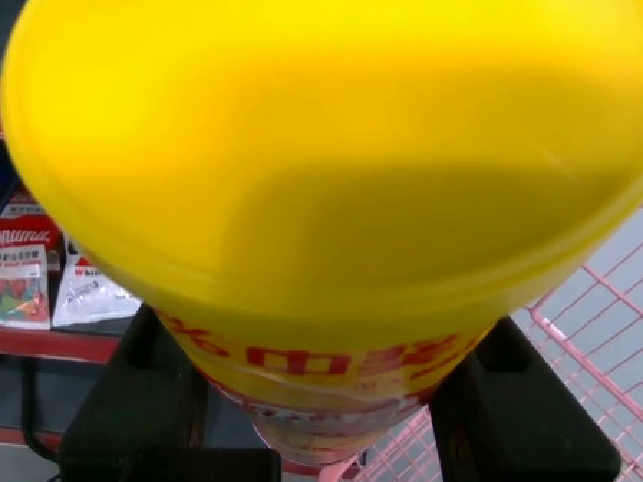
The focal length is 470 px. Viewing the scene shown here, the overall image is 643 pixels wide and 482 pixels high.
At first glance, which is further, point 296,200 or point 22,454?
point 22,454

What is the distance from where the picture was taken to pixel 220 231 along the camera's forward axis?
4.8 cm

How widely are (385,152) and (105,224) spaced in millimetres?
31

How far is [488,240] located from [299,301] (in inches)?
0.79

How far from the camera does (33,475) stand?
918 mm

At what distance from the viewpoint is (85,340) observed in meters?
0.621

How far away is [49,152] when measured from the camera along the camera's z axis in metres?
0.049

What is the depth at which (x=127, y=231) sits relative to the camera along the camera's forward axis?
0.153 ft

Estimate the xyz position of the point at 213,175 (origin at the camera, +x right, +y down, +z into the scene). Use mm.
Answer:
(-12, -7, 50)

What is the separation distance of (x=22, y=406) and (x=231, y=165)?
1126 mm

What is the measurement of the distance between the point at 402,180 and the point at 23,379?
114.7 centimetres

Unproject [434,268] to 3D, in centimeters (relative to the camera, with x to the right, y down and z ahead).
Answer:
(1.1, 0.3, 4.8)

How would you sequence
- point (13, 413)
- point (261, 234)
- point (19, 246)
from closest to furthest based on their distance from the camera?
point (261, 234)
point (19, 246)
point (13, 413)

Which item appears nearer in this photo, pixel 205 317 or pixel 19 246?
pixel 205 317

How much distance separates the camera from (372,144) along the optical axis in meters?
0.053

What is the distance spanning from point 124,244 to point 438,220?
32 mm

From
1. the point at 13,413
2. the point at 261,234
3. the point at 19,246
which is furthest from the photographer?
the point at 13,413

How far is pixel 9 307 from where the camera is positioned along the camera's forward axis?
2.017 ft

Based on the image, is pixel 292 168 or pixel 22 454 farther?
pixel 22 454

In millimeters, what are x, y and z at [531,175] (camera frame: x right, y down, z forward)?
(22, -7, 52)

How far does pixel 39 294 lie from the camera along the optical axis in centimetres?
62.4

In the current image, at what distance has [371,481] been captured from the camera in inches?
35.72
